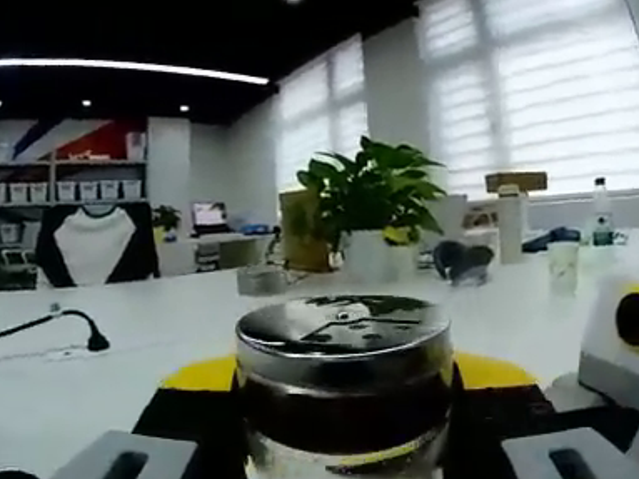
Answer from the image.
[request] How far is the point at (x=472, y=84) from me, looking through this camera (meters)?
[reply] 2.149 m
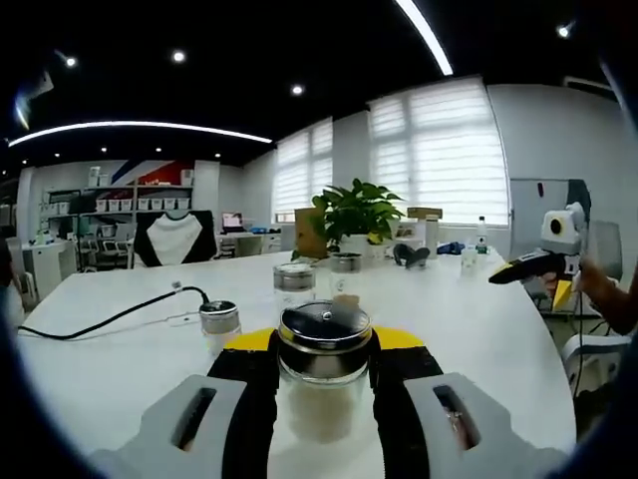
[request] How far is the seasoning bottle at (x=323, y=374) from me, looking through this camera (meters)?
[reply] 0.080 m
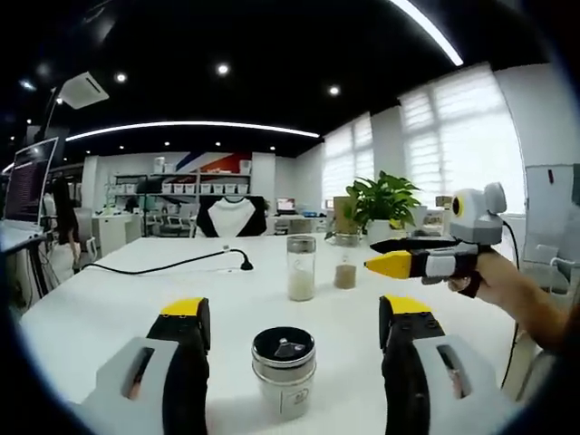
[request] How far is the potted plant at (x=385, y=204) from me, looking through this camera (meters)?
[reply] 0.813 m
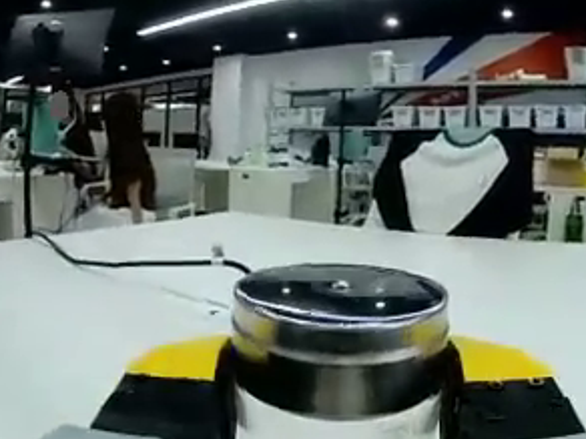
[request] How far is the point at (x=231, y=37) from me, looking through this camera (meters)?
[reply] 5.263 m
